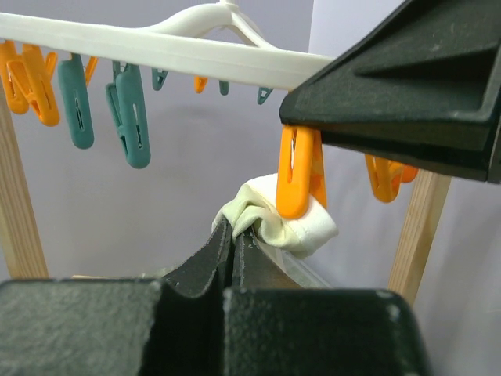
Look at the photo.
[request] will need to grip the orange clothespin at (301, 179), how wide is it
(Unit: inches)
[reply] ~0.8 inches
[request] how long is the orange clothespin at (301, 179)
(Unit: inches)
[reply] ~1.5 inches
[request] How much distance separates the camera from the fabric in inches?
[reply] ~5.0 inches
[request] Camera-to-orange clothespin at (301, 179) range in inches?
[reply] ~5.0 inches
